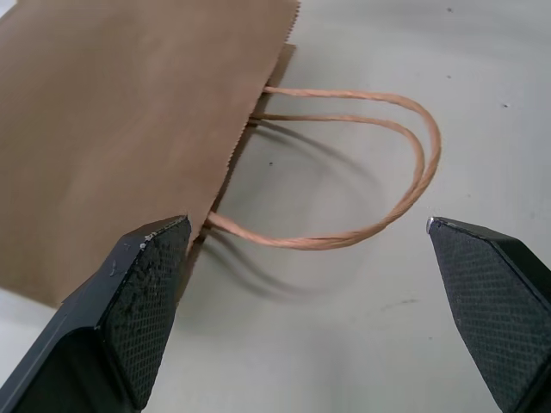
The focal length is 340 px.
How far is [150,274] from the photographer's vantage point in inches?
2.84

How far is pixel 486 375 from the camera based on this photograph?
0.07 meters

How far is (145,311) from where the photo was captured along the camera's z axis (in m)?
0.07

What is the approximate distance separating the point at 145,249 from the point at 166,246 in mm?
11

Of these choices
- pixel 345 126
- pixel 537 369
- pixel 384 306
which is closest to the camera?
pixel 537 369

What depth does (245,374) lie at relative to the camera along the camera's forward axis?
14.2 cm

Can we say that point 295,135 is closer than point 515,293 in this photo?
No

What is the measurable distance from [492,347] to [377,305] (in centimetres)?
7.4

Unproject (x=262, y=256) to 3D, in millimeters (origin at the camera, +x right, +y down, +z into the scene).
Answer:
(-7, 24, 167)

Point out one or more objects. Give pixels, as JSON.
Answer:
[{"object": "handles", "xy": [417, 191]}]

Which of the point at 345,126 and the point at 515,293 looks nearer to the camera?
the point at 515,293

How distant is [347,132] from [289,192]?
0.05 m

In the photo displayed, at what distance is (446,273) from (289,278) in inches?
3.13

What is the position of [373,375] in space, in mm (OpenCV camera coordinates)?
(38, 66, 132)

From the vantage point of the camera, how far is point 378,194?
0.17 m

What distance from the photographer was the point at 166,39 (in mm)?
174

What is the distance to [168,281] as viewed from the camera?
83mm

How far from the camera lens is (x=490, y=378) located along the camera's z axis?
73mm
